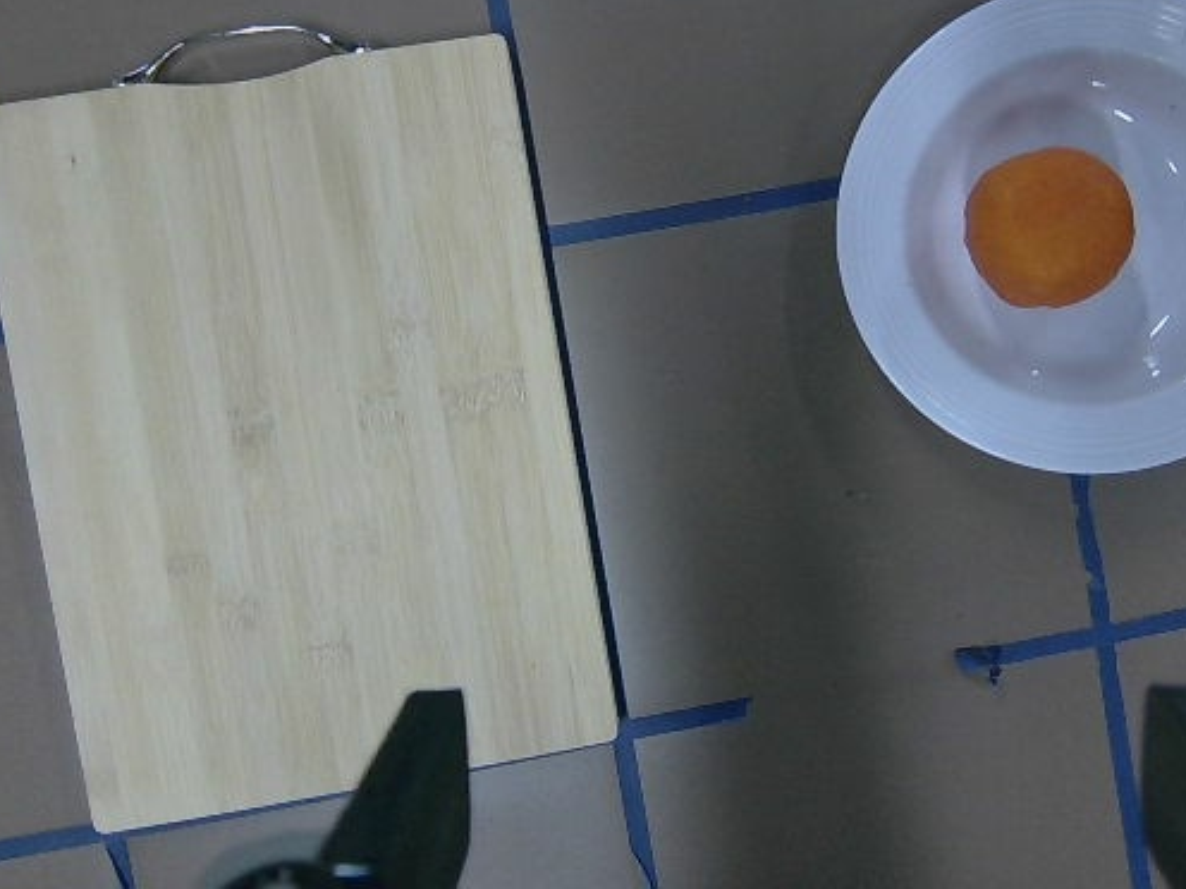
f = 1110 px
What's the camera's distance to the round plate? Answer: about 20.2 inches
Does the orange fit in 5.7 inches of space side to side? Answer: yes
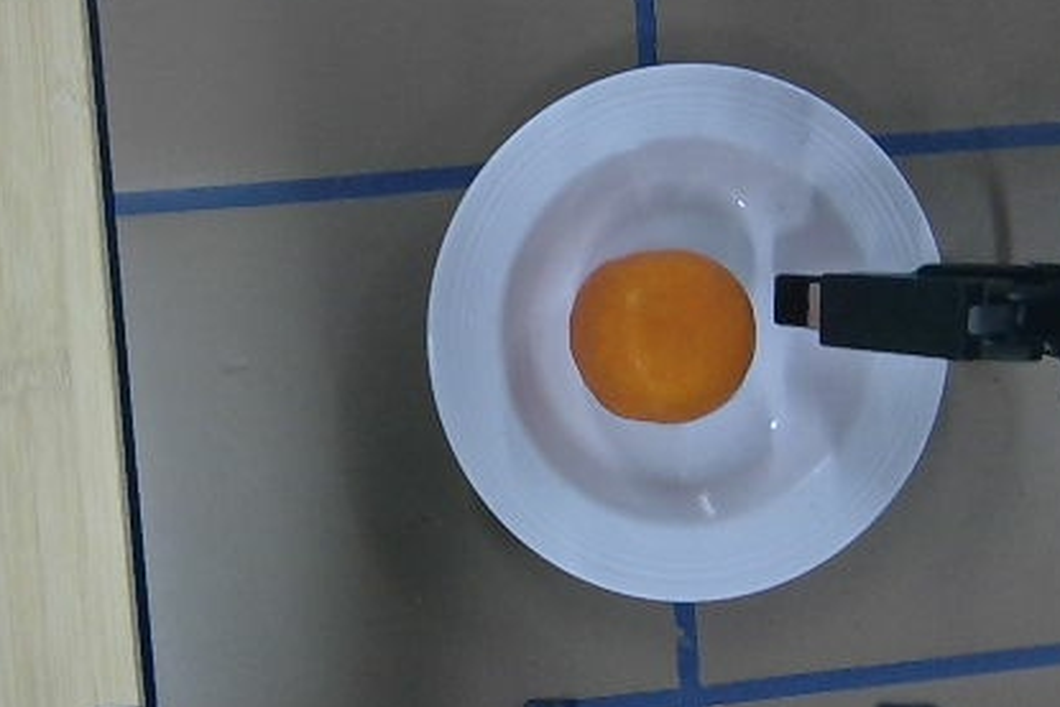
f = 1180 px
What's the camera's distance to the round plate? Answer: about 19.9 inches
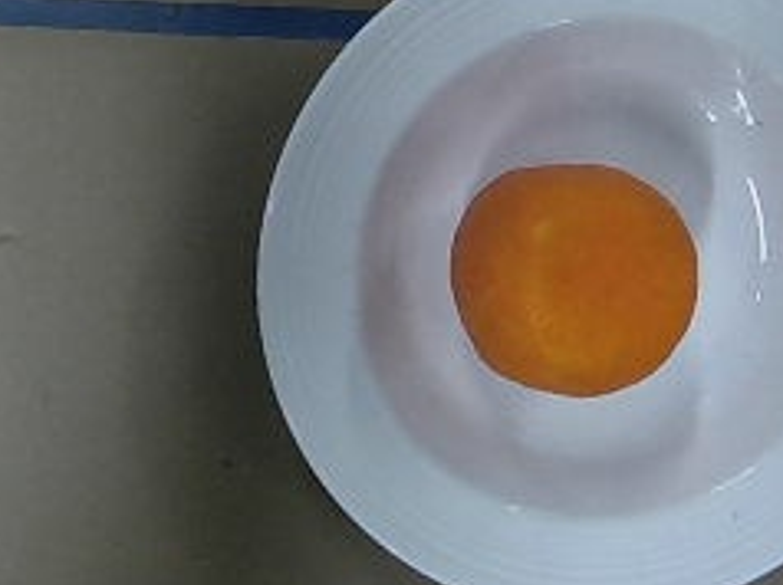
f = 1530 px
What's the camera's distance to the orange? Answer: about 17.2 inches
